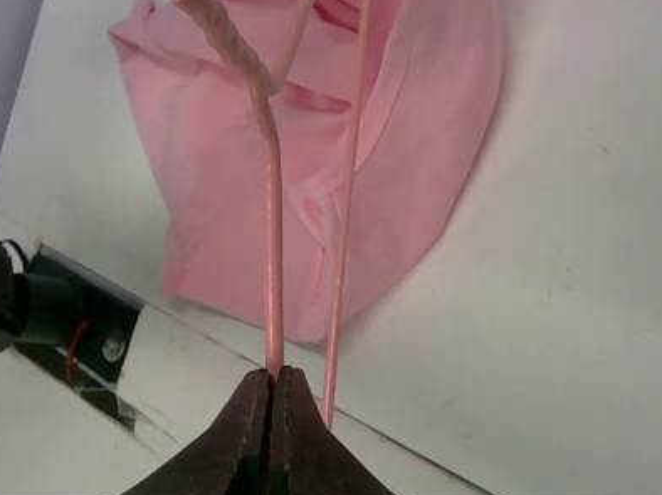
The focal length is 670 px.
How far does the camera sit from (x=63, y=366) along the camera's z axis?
2.078ft

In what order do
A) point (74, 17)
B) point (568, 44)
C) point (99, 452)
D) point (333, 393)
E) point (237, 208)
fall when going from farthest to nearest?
point (74, 17)
point (99, 452)
point (237, 208)
point (333, 393)
point (568, 44)

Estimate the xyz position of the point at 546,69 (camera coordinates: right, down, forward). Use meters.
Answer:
(0.121, -0.100, 0.386)

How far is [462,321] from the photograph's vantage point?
15.33 inches

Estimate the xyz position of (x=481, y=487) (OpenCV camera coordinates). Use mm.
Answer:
(84, 134, 364)

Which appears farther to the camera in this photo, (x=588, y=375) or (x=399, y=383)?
(x=399, y=383)

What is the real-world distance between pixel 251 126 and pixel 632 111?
10.93 inches

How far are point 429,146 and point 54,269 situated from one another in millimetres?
437

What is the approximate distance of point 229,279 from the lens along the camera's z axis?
1.639 ft

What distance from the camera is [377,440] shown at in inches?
16.03

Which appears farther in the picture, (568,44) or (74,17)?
(74,17)

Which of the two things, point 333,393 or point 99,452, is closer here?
point 333,393

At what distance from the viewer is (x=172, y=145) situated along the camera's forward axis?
584 millimetres

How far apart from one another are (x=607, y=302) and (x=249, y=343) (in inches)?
9.85

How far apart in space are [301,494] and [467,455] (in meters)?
0.319

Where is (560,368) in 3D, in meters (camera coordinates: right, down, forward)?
(0.121, 0.064, 0.351)

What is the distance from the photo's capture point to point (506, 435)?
1.186 ft

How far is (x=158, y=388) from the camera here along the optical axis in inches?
21.17

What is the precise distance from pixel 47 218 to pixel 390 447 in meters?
0.475

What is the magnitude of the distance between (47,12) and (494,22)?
0.586 metres

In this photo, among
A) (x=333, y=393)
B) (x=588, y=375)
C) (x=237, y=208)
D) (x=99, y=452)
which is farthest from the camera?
(x=99, y=452)

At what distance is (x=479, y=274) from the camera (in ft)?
1.273

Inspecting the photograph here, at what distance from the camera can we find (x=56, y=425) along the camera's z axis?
625 mm
